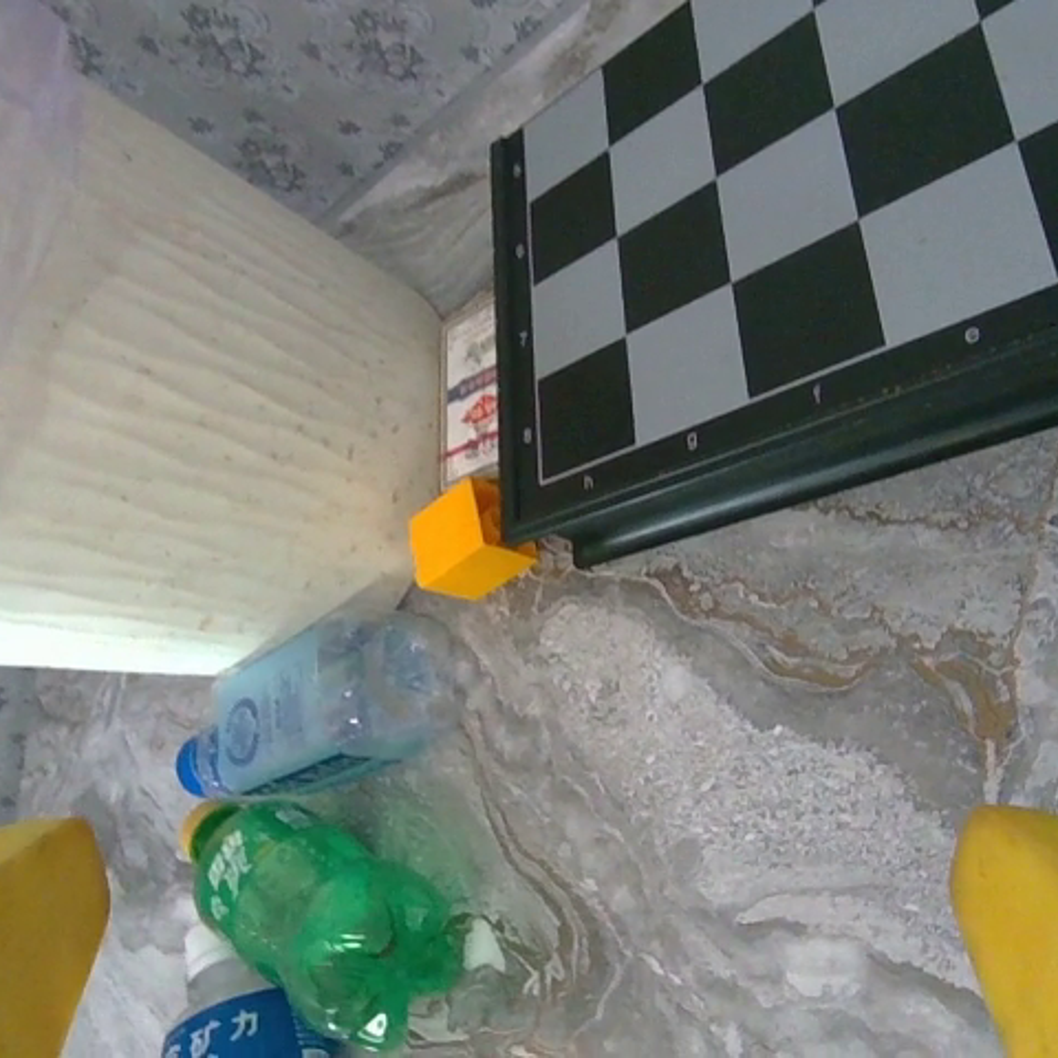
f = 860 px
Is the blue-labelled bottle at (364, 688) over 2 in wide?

Yes.

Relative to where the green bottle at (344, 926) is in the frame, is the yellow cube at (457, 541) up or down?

Up.

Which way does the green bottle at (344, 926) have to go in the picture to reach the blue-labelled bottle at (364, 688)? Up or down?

Up.

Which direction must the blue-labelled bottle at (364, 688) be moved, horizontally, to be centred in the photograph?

Right.

